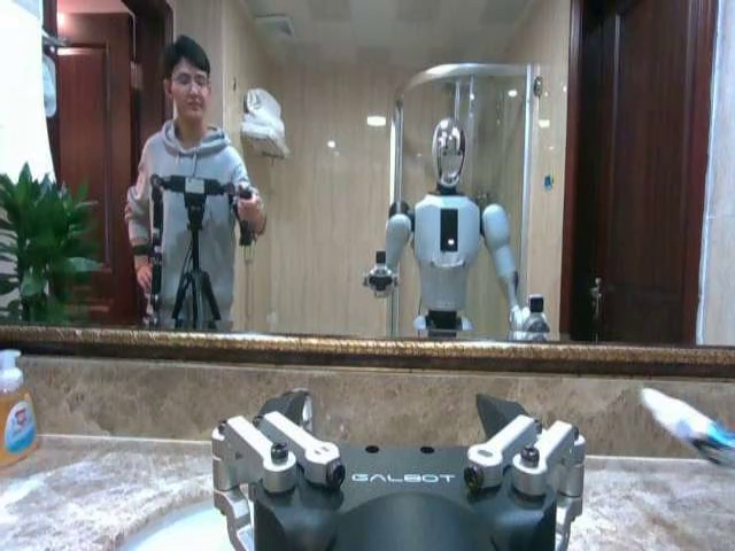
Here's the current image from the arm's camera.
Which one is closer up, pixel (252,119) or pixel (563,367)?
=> pixel (563,367)
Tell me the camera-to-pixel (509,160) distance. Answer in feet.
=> 4.1
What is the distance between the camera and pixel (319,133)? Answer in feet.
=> 7.7
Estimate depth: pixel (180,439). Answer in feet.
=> 1.3
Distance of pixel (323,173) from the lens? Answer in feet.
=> 4.4
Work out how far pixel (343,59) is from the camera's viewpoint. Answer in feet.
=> 7.6
